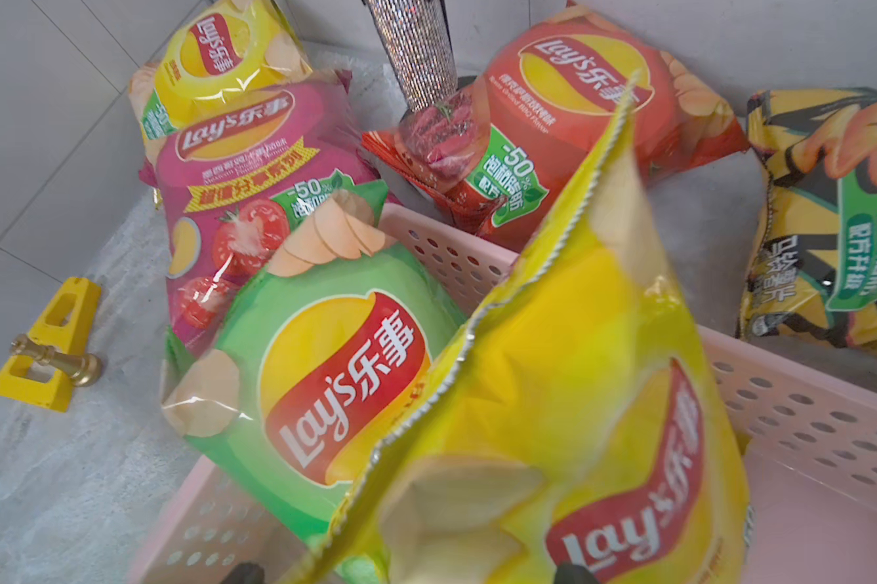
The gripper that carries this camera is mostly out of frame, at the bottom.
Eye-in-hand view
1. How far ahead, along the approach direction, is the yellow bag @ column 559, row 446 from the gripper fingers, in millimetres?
Approx. 27 mm.
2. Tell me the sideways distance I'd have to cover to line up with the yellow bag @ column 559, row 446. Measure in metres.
Approximately 0.038 m right.
